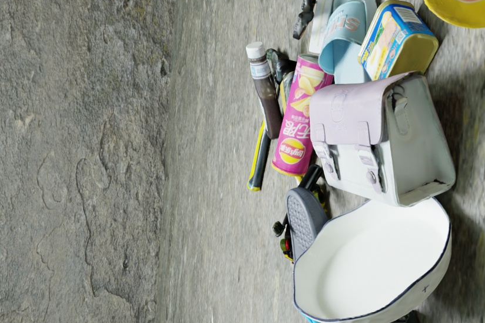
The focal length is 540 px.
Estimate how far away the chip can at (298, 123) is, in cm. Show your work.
Edge pixels: (317, 56), (285, 174)
True span across the view ≈ 22.0 cm
Apparent span = sqrt((317 - 285)^2 + (174 - 56)^2) = 122 px
Distance = focal length * true span / apparent span = 540 * 22.0 / 122 = 97.4 cm
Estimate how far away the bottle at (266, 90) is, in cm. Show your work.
Edge pixels: (252, 42), (277, 138)
True span across the view ≈ 20.0 cm
Apparent span = sqrt((277 - 252)^2 + (138 - 42)^2) = 99 px
Distance = focal length * true span / apparent span = 540 * 20.0 / 99 = 109.1 cm
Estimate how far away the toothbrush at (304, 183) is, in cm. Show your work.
Edge pixels: (318, 165), (275, 236)
True span across the view ≈ 13.4 cm
Apparent span = sqrt((318 - 275)^2 + (236 - 165)^2) = 83 px
Distance = focal length * true span / apparent span = 540 * 13.4 / 83 = 87.2 cm
